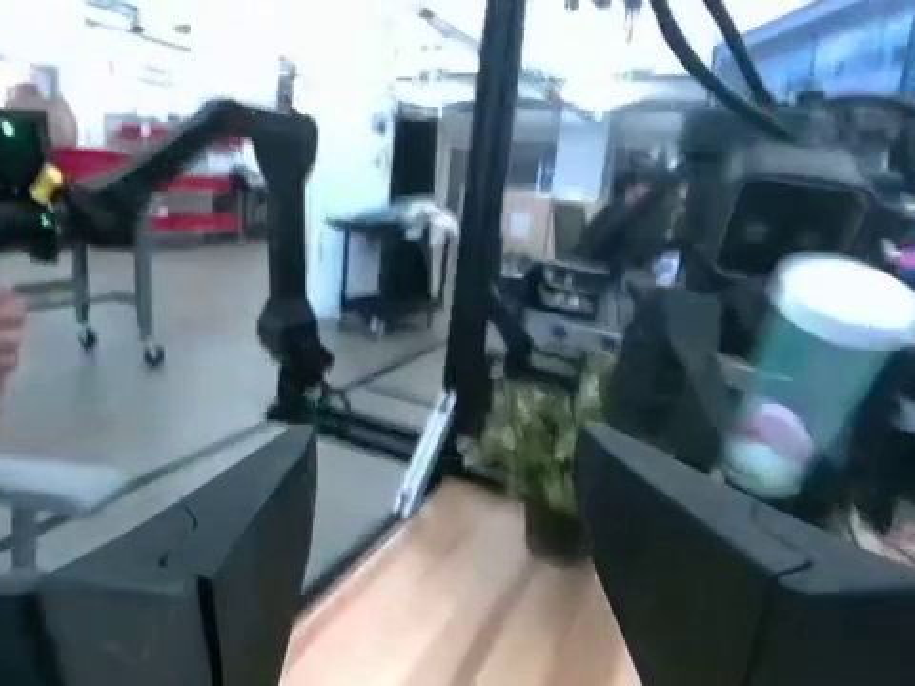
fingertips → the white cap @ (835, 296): 4.2in.
